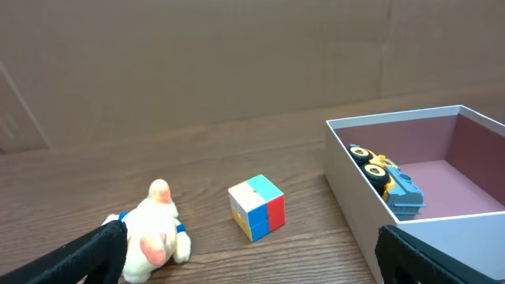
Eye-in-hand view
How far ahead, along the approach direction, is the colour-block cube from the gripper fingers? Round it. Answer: 16 cm
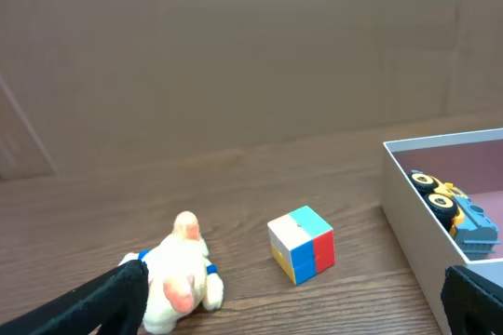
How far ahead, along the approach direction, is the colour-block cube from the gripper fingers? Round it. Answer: 16 cm
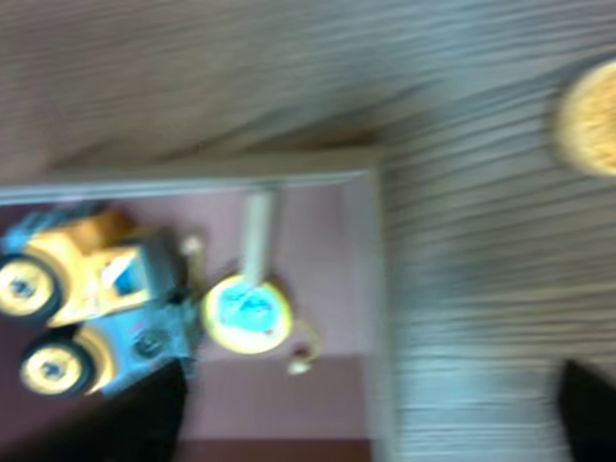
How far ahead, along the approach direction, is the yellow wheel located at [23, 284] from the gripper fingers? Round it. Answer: 8 cm
